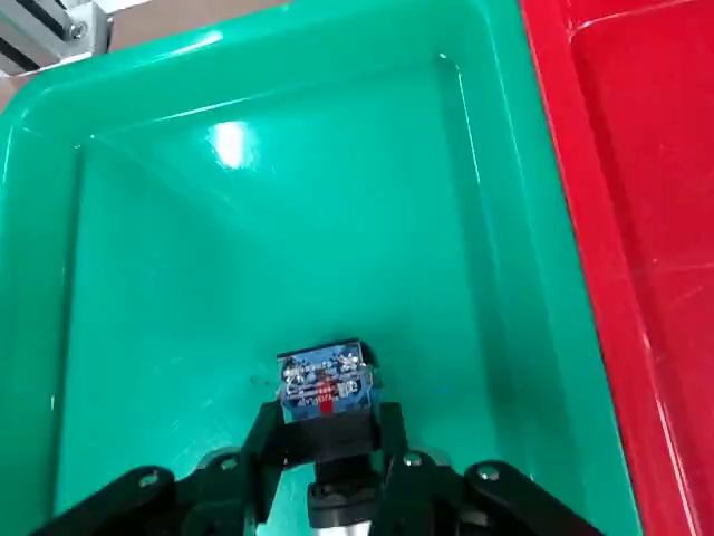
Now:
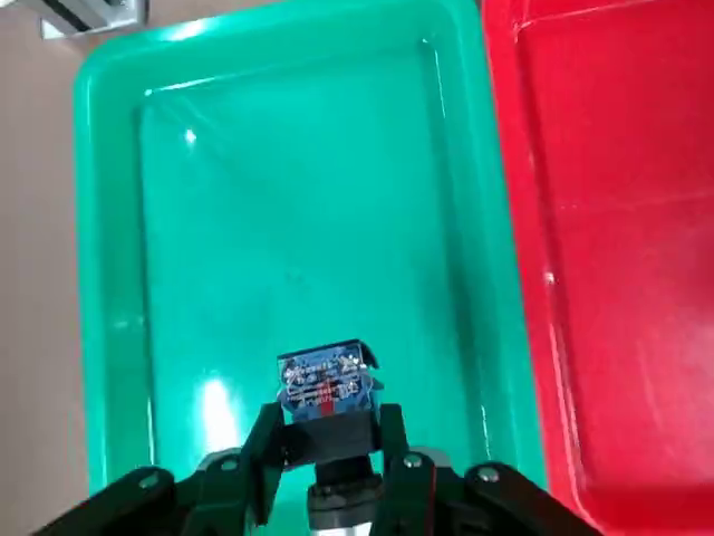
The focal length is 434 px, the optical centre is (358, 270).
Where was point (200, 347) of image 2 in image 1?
hidden
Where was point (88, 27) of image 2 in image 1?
[36, 65]
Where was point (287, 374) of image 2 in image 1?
moved
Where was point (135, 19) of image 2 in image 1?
[91, 53]
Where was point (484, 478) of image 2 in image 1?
on the gripper
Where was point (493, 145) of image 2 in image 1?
[553, 178]
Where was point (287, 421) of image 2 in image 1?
on the gripper
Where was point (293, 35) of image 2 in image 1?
[272, 53]
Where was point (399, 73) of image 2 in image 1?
[411, 95]
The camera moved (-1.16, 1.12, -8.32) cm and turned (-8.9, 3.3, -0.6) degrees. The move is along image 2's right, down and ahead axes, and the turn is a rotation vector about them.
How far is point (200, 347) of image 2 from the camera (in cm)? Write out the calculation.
Same point in image 1: hidden, so can't triangulate
Estimated depth: about 28.5 cm
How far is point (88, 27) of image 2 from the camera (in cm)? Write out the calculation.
Same point in image 1: (36, 65)
Lens distortion: small
Corrected for the turn = (36, 65) rotated by (8.9, -3.3, 0.6) degrees = (-36, -42)
Shift in x = -36 - 88 = -124 px
Pixels from centre = -36 - 358 = -394 px
Depth = (focal length * move right - pixels from centre * move ahead) / shift = (434 * (-1.16) - (-394) * (-8.32)) / (-124) = (-503.44 - 3278.08) / (-124) = -3781.52 / (-124) = 30.5 cm
